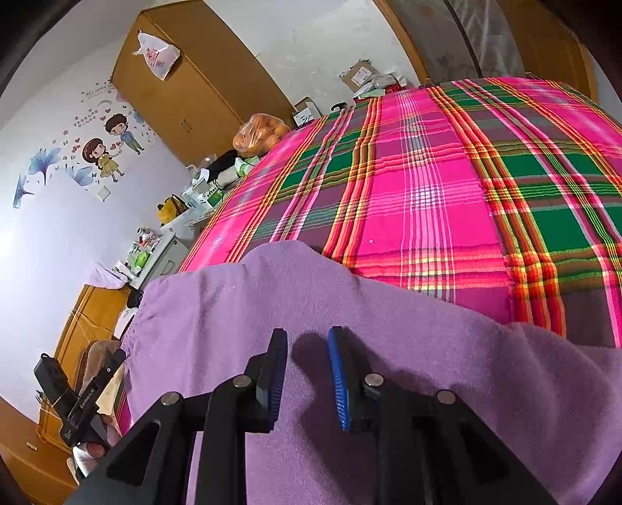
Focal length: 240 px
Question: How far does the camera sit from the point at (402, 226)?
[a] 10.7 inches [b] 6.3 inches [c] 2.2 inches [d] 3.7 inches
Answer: b

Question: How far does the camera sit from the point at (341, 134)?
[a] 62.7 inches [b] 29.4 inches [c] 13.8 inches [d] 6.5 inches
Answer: c

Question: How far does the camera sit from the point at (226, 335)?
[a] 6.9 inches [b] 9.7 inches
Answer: a

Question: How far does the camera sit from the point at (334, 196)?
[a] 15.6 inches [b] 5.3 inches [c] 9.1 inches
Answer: c

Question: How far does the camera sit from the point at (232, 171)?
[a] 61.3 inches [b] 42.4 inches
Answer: b

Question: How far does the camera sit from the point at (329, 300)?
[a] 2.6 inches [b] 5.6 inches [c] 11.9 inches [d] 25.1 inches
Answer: b

